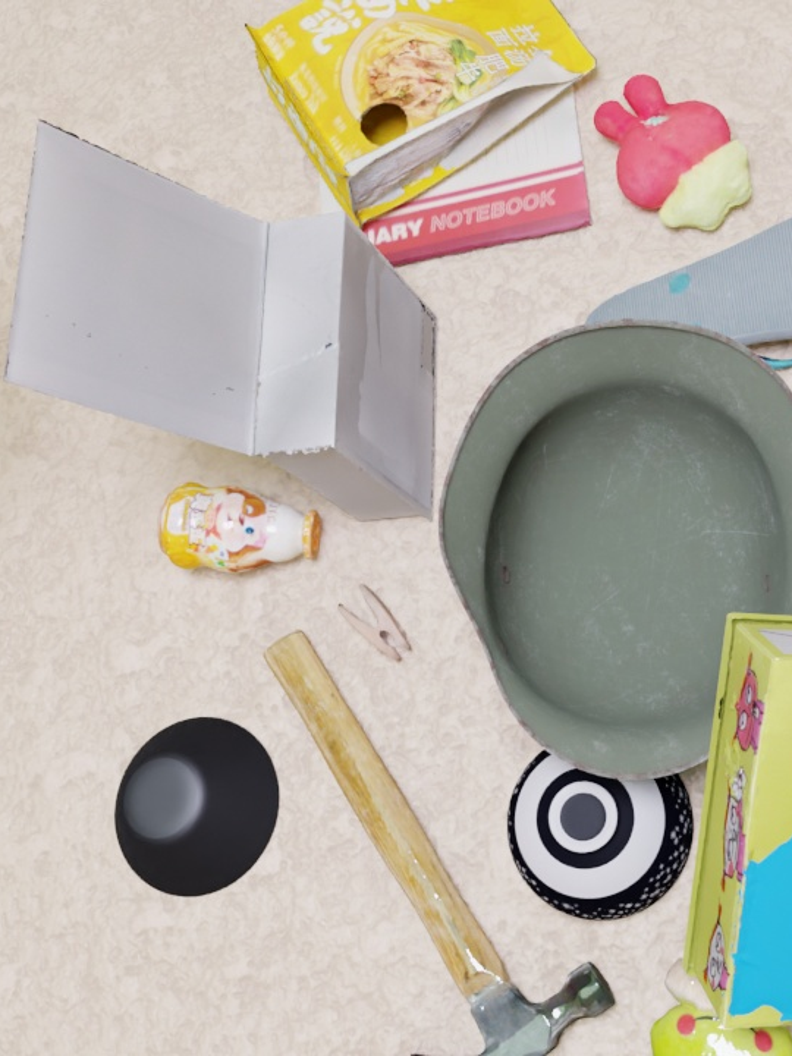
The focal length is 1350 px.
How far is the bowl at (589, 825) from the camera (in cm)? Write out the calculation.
Edges: (508, 835), (694, 835)
Real size ≈ 11.7 cm
Apparent size = 694 − 508 = 186 px
Depth = focal length × real size / apparent size = 1350 × 11.7 / 186 = 84.9 cm
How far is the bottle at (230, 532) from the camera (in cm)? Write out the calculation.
Edges: (158, 523), (320, 540)
Real size ≈ 11.6 cm
Apparent size = √((320 − 158)² + (540 − 523)²) = 163 px
Depth = focal length × real size / apparent size = 1350 × 11.6 / 163 = 96.1 cm
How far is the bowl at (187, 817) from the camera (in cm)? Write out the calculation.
Edges: (196, 717), (196, 897)
Real size ≈ 12.2 cm
Apparent size = 897 − 717 = 180 px
Depth = focal length × real size / apparent size = 1350 × 12.2 / 180 = 91.5 cm
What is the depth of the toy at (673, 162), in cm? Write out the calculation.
Edges: (603, 102), (717, 229)
Real size ≈ 12.5 cm
Apparent size = √((717 − 603)² + (229 − 102)²) = 171 px
Depth = focal length × real size / apparent size = 1350 × 12.5 / 171 = 98.7 cm
